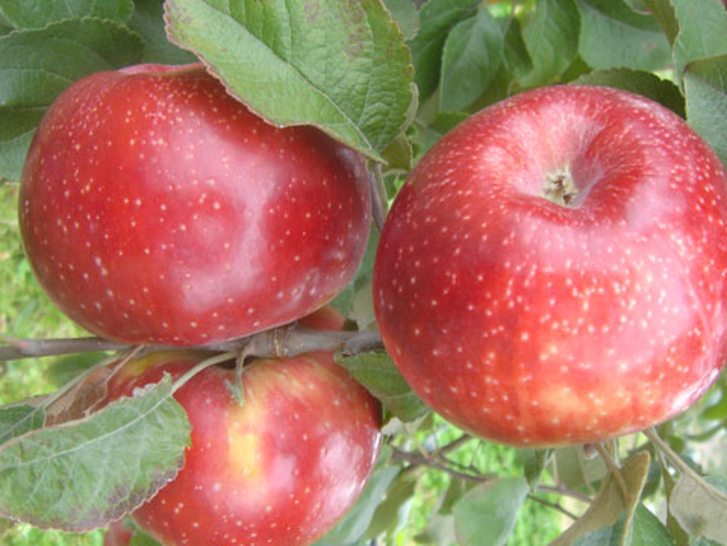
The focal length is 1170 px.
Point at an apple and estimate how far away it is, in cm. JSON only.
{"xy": [187, 210], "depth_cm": 24.8}
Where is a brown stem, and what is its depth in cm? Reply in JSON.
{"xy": [377, 194], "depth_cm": 29.2}
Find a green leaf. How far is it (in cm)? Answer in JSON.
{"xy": [638, 85], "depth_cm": 27.7}
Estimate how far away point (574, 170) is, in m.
0.253
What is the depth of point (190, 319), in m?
0.259
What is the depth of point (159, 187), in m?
0.247
